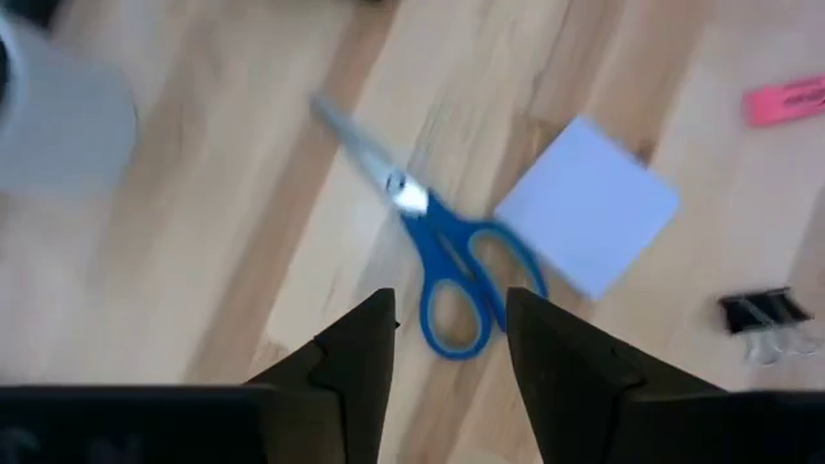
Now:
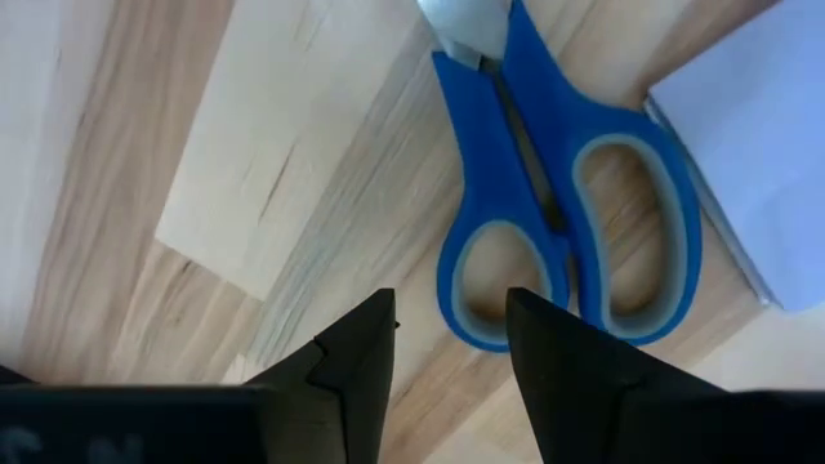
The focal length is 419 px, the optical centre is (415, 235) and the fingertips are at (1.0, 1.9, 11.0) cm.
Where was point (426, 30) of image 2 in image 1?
[393, 212]
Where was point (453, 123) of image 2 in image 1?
[411, 242]
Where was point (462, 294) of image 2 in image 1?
[437, 329]
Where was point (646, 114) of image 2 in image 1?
[496, 222]
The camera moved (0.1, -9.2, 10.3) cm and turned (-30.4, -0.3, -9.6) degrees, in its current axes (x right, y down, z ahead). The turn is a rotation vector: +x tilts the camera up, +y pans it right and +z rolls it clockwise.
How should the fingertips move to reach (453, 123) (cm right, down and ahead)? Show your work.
Match in image 1: (411, 242)
Lens distortion: small
With the camera's turn undone = (411, 242) rotated by (30.4, 0.3, 9.6) degrees = (432, -1)
Disparity in y = -1 - 123 = -124 px
Pixels from centre = -1 - 235 = -236 px
Depth = (focal length · move down - pixels from centre · move ahead) / disparity = (419 · (-9.2) - (-236) · 10.3) / (-124) = (-3854.8 - (-2430.8)) / (-124) = -1424 / (-124) = 11.5 cm
Right of the camera = (x - centre x) · depth / focal length = (453 - 415) · 11.5 / 419 = 1.0 cm
Down from the camera = (y - centre y) · depth / focal length = (123 - 235) · 11.5 / 419 = -3.1 cm
From the fingertips = (right, down, depth) - fingertips = (1.0, -3.1, 11.5) - (1.0, 1.9, 11.0) = (0.0, -5.0, 0.5) cm
Between the fingers? no
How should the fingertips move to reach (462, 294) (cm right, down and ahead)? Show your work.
Match in image 1: (437, 329)
Lens distortion: small
With the camera's turn undone = (437, 329) rotated by (30.4, 0.3, 9.6) degrees = (443, 105)
Disparity in y = 105 - 294 = -189 px
Pixels from centre = 105 - 235 = -130 px
Depth = (focal length · move down - pixels from centre · move ahead) / disparity = (419 · (-9.2) - (-130) · 10.3) / (-189) = (-3854.8 - (-1339)) / (-189) = -2515.8 / (-189) = 13.3 cm
Right of the camera = (x - centre x) · depth / focal length = (462 - 415) · 13.3 / 419 = 1.5 cm
Down from the camera = (y - centre y) · depth / focal length = (294 - 235) · 13.3 / 419 = 1.9 cm
From the fingertips = (right, down, depth) - fingertips = (1.5, 1.9, 13.3) - (1.0, 1.9, 11.0) = (0.5, 0.0, 2.3) cm
Between the fingers? no
